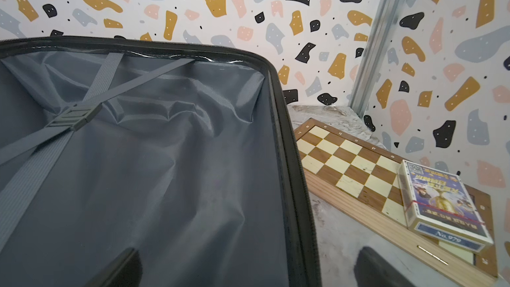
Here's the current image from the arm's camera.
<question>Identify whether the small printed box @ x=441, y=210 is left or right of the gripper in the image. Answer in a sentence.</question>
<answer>Relative to the end effector, the small printed box @ x=441, y=210 falls on the right.</answer>
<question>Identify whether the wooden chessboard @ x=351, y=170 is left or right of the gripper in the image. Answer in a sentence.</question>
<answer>Relative to the end effector, the wooden chessboard @ x=351, y=170 falls on the right.</answer>
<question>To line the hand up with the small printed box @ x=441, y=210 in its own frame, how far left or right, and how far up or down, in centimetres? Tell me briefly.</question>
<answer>It's 18.4 cm right and 7.0 cm down.</answer>
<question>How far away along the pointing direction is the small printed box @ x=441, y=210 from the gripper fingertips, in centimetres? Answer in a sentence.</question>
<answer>Along the gripper's pointing direction, the small printed box @ x=441, y=210 lies ahead of the fingertips by 9.9 cm.</answer>
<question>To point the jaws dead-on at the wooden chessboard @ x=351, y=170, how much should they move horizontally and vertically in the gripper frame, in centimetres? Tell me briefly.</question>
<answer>Go 12.5 cm right and 7.4 cm down.</answer>
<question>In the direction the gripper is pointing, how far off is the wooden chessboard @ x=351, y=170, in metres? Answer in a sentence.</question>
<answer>For the fingertips to be even with the wooden chessboard @ x=351, y=170, the arm must advance 0.166 m.</answer>
